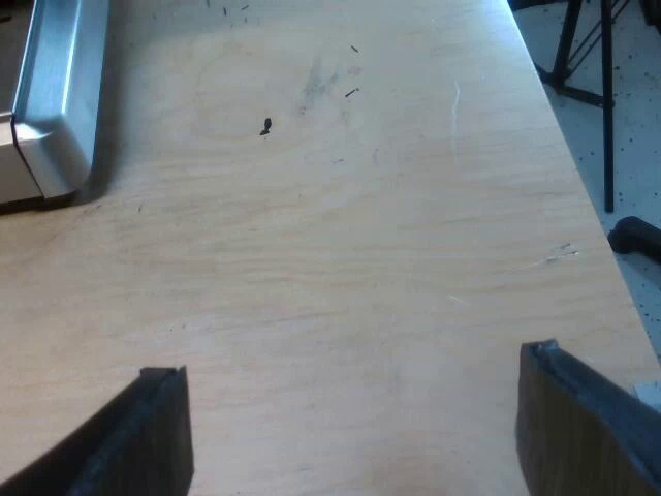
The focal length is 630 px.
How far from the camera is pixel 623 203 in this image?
118.1 cm

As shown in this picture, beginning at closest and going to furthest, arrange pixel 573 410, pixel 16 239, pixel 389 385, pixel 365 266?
pixel 573 410 → pixel 389 385 → pixel 365 266 → pixel 16 239

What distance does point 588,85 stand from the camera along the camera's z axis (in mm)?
1315

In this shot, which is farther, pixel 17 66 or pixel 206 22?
pixel 206 22

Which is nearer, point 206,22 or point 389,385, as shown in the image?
point 389,385

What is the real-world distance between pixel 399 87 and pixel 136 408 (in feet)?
1.05

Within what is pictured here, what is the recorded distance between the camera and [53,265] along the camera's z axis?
34.5 cm

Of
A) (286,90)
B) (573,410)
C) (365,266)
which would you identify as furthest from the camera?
(286,90)

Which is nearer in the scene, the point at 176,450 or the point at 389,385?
the point at 176,450

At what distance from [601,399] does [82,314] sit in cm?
29.2

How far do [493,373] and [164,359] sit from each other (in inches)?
6.17

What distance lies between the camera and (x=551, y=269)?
31.1 cm

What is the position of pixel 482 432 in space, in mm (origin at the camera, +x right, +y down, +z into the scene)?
(62, 75, 276)

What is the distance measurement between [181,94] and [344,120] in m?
0.11

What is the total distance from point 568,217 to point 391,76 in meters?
0.14

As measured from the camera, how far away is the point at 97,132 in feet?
1.28

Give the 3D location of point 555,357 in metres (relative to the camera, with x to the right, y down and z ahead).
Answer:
(0.036, 0.016, 0.106)

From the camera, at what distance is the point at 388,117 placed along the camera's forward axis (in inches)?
14.67

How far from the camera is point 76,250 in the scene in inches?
13.71

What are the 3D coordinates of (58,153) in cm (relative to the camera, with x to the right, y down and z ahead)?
(-14.7, -5.5, 33.2)

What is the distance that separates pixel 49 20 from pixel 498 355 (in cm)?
30.9

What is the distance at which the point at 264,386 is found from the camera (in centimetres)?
29.6

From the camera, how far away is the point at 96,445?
8.4 centimetres
